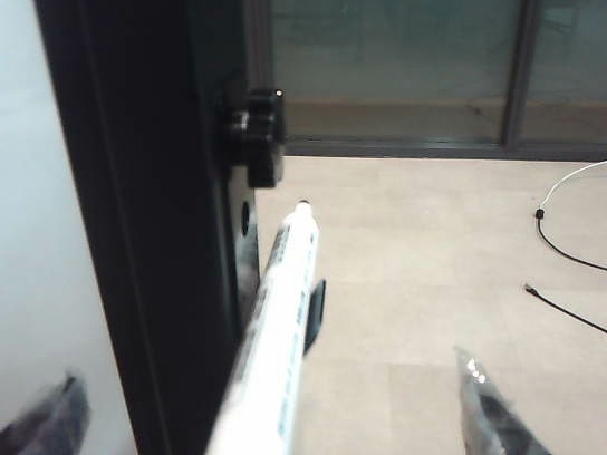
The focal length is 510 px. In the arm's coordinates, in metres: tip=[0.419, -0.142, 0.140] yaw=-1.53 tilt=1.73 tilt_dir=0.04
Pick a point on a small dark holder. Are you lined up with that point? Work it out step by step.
Small dark holder: pixel (312, 312)
Going straight down, the gripper lands at: (272, 417)
Offset right in the picture ~ 0.007 m
Offset up in the picture ~ 0.040 m
Picture right, in the arm's axes = (cos(yaw), sin(yaw)) = (cos(-1.53), sin(-1.53)) = (0.041, -0.999)
Picture up, in the arm's axes = (-sin(yaw), cos(yaw)) = (0.999, 0.041)
Move = offset right * picture right + offset up * picture up = 0.007 * (0.041, -0.999) + 0.040 * (0.999, 0.041) = (0.040, -0.005) m
Target = tip + move = (0.419, -0.142) + (0.040, -0.005) = (0.459, -0.147) m
Distance to move = sqrt(0.040**2 + (-0.005)**2) = 0.040 m
Lined up (within 0.02 m)? 0.040 >= 0.02, so no
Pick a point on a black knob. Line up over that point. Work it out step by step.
Black knob: pixel (254, 133)
Going straight down, the gripper lands at: (272, 417)
Offset right in the picture ~ -0.005 m
Offset up in the picture ~ 0.029 m
Picture right, in the arm's axes = (cos(yaw), sin(yaw)) = (cos(-1.53), sin(-1.53)) = (0.041, -0.999)
Picture up, in the arm's axes = (-sin(yaw), cos(yaw)) = (0.999, 0.041)
Move = offset right * picture right + offset up * picture up = -0.005 * (0.041, -0.999) + 0.029 * (0.999, 0.041) = (0.029, 0.006) m
Target = tip + move = (0.419, -0.142) + (0.029, 0.006) = (0.448, -0.136) m
Distance to move = sqrt(0.029**2 + 0.006**2) = 0.030 m
Lined up already (within 0.02 m)? 0.030 >= 0.02, so no
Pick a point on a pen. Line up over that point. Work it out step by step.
Pen: pixel (273, 338)
Going straight down, the gripper lands at: (272, 417)
Offset right in the picture ~ -0.002 m
Offset up in the picture ~ 0.023 m
Picture right, in the arm's axes = (cos(yaw), sin(yaw)) = (cos(-1.53), sin(-1.53)) = (0.041, -0.999)
Picture up, in the arm's axes = (-sin(yaw), cos(yaw)) = (0.999, 0.041)
Move = offset right * picture right + offset up * picture up = -0.002 * (0.041, -0.999) + 0.023 * (0.999, 0.041) = (0.023, 0.003) m
Target = tip + move = (0.419, -0.142) + (0.023, 0.003) = (0.442, -0.139) m
Distance to move = sqrt(0.023**2 + 0.003**2) = 0.023 m
Lined up already (within 0.02 m)? 0.023 >= 0.02, so no
